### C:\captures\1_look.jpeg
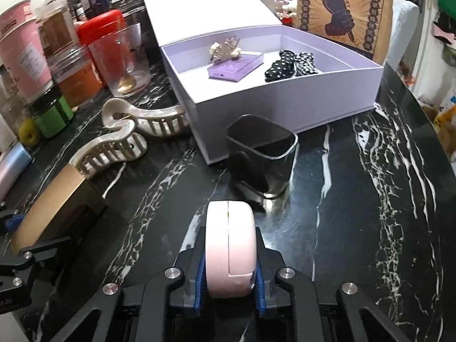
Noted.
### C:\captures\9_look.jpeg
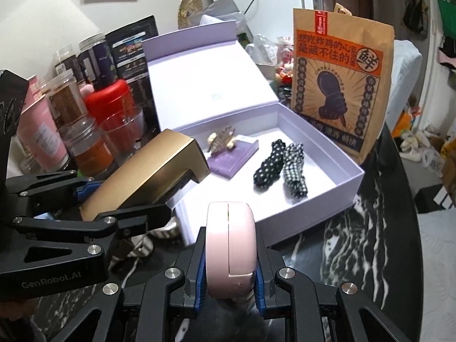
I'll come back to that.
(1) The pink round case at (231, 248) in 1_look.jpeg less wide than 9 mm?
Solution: No
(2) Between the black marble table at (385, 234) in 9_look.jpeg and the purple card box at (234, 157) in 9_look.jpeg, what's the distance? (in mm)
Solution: Straight-line distance, the black marble table at (385, 234) in 9_look.jpeg to the purple card box at (234, 157) in 9_look.jpeg: 254 mm.
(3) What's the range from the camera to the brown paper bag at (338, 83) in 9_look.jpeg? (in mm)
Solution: The depth at the brown paper bag at (338, 83) in 9_look.jpeg is 255 mm.
